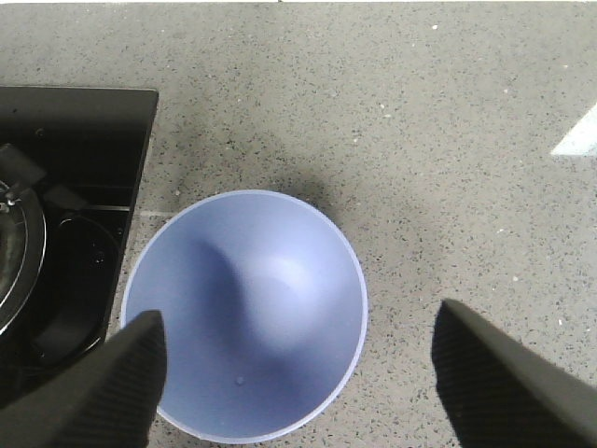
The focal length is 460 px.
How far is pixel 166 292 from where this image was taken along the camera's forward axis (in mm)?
306

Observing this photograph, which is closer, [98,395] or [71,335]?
[98,395]

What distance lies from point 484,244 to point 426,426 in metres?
0.138

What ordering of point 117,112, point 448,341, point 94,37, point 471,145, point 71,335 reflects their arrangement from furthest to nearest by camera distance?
1. point 94,37
2. point 117,112
3. point 471,145
4. point 71,335
5. point 448,341

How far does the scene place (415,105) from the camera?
400mm

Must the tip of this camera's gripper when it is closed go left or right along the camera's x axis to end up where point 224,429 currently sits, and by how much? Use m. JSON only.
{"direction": "left", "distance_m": 0.044}

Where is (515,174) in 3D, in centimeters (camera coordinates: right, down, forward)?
(17.1, -3.2, 37.0)

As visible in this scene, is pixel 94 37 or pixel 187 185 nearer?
pixel 187 185

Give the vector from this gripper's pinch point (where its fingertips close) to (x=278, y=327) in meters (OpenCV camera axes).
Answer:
(-0.018, 0.050, 0.214)

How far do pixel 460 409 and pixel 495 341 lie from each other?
21 mm

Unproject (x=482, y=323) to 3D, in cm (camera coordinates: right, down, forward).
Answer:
(3.9, 2.4, 10.0)

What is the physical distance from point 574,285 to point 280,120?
265mm

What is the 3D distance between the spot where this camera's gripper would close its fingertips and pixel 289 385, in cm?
20.2

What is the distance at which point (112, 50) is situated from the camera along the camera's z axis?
447 millimetres

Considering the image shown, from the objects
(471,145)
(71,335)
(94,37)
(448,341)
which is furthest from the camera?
(94,37)

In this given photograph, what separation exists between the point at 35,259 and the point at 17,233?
0.029 meters

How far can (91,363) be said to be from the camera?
8.7 cm

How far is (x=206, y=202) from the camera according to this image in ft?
0.990

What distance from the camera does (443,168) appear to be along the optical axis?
376 mm

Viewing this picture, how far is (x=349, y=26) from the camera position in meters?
0.436

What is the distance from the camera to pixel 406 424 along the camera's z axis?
31.1cm

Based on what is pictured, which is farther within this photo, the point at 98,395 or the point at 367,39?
the point at 367,39

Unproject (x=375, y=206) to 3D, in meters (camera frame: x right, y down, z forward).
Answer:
(0.059, -0.006, 0.368)

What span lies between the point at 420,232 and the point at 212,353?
0.180 m

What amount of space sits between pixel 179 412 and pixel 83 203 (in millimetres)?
209

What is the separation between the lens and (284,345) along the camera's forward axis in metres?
0.327

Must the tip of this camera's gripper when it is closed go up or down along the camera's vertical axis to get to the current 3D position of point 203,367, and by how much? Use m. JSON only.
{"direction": "down", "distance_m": 0.071}
